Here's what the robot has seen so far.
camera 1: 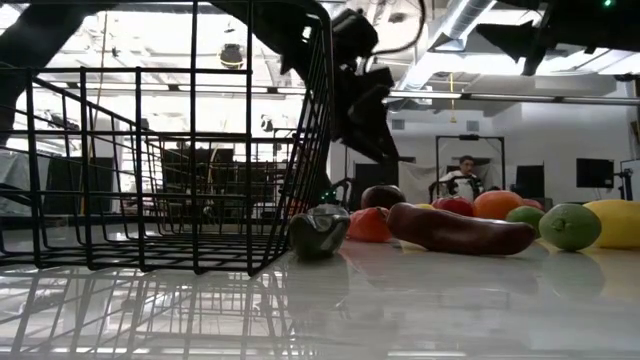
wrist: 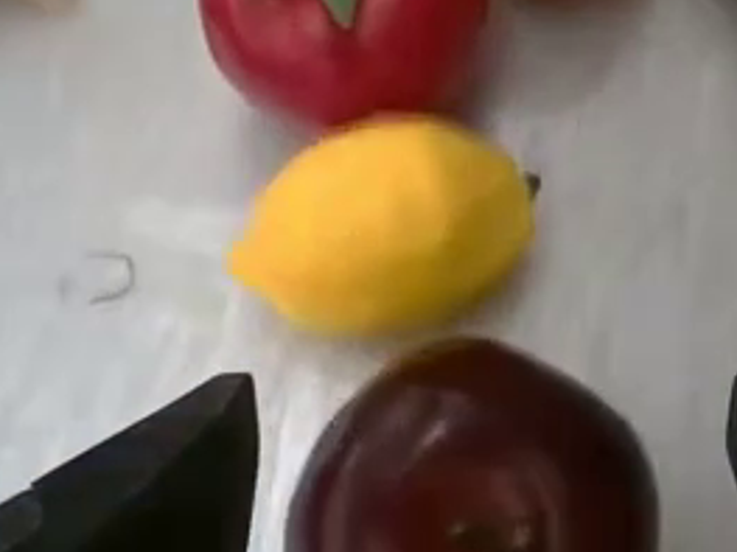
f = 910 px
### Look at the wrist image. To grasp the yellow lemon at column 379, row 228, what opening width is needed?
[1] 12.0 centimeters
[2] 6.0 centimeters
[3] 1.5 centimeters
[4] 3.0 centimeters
2

